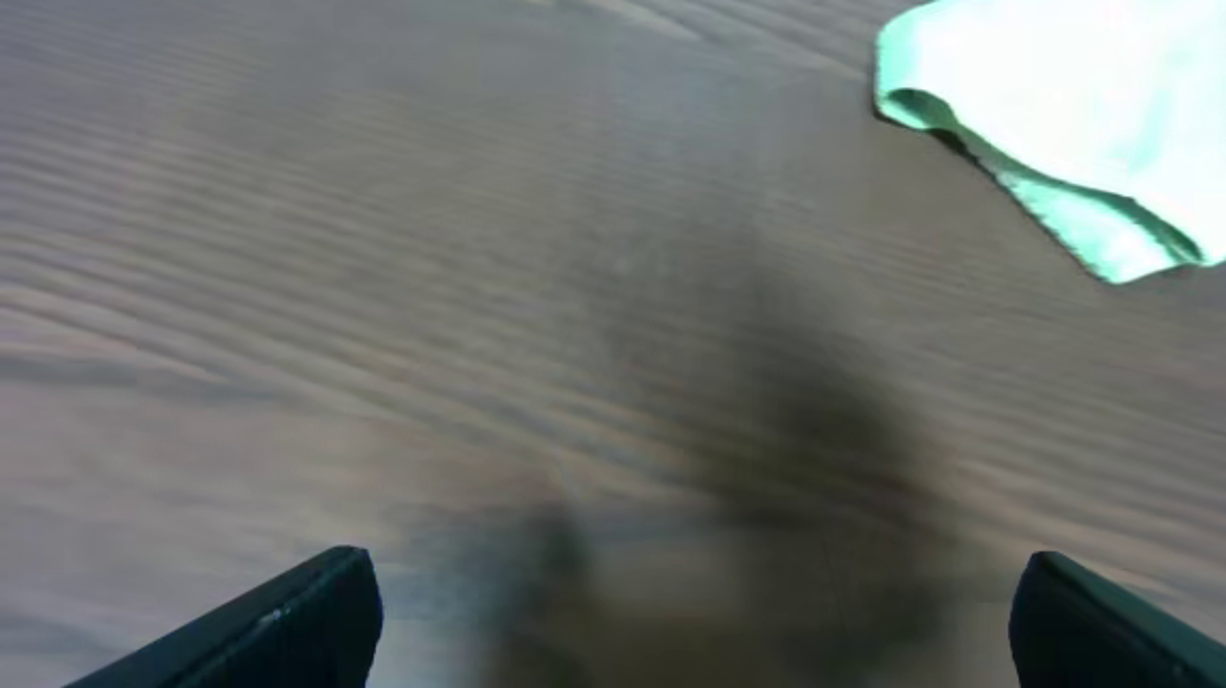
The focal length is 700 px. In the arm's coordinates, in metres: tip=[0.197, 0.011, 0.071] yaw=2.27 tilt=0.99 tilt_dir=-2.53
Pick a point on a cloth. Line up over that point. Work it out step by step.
Cloth: pixel (1141, 80)
Going straight down, the gripper lands at: (638, 649)
Offset right in the image ≈ 0.200 m
Offset up in the image ≈ 0.222 m
Image right, in the arm's axes = (cos(yaw), sin(yaw)) = (cos(2.27), sin(2.27)) = (-0.644, 0.765)
Image up, in the arm's axes = (-sin(yaw), cos(yaw)) = (-0.765, -0.644)
Move = offset right · image right + offset up · image up = 0.200 · (-0.644, 0.765) + 0.222 · (-0.765, -0.644) = (-0.299, 0.010) m
Target = tip + move = (0.197, 0.011) + (-0.299, 0.010) = (-0.102, 0.021) m
Distance to move = √((-0.299)² + 0.010²) = 0.299 m
Lined up before moving (within 0.02 m)? 0.299 ≥ 0.02, so no
